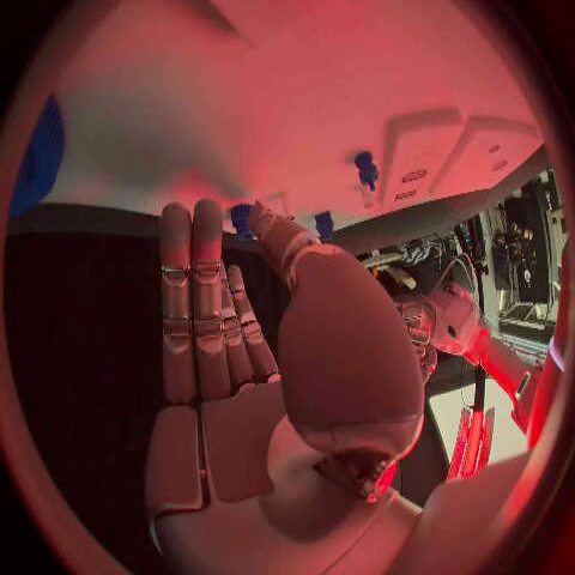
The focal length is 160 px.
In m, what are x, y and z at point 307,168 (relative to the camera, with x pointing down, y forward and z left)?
(-0.066, 0.099, -0.016)

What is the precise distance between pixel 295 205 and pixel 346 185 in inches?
1.99

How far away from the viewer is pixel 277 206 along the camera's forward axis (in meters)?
0.142

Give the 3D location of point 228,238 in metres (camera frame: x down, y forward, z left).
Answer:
(-0.054, 0.210, 0.076)

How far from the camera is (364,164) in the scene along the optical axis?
3.59 inches

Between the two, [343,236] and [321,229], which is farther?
[343,236]

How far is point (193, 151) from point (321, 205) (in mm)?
129

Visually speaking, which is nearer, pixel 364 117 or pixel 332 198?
pixel 364 117

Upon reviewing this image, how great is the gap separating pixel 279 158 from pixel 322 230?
0.103m

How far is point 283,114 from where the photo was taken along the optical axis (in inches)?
2.25

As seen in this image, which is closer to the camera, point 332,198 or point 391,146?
point 391,146

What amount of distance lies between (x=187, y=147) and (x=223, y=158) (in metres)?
0.021

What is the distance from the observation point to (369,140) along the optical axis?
0.077m

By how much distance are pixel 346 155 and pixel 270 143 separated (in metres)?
0.054

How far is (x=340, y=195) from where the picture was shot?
14.3cm

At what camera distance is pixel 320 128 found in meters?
0.068

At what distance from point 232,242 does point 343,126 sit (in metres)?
0.193

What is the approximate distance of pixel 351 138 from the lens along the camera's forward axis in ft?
0.248

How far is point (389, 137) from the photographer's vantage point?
70 mm

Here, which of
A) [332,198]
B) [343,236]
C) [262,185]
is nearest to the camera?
[262,185]

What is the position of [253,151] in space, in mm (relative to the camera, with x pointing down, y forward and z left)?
(-60, 76, 16)

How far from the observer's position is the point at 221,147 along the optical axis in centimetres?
6.7

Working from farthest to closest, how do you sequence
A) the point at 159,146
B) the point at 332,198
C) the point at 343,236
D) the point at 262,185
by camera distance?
the point at 343,236 > the point at 332,198 > the point at 262,185 > the point at 159,146
